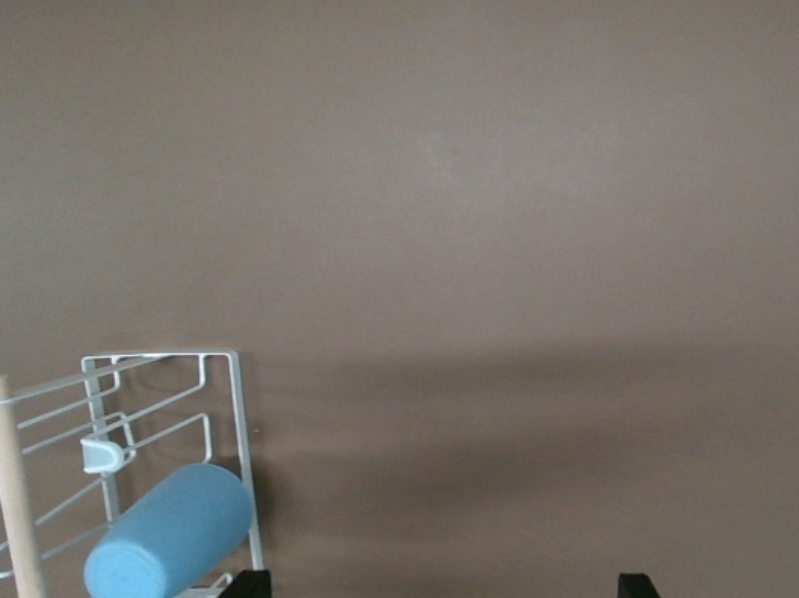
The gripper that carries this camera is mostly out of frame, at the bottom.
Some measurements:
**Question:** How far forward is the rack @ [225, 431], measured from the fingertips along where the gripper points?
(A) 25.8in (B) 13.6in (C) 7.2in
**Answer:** B

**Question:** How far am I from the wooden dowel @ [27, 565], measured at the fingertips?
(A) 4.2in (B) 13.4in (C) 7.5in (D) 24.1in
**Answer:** B

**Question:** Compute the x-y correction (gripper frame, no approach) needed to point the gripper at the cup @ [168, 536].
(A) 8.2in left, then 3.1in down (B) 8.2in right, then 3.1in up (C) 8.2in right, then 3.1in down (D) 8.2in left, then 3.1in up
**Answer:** A

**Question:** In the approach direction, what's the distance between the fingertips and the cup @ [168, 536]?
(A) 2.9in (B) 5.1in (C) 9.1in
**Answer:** C

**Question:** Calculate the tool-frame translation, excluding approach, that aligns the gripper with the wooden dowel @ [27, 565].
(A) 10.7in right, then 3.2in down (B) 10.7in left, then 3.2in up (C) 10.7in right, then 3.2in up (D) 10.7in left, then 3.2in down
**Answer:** D

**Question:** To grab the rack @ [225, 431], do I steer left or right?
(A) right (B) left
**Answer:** B

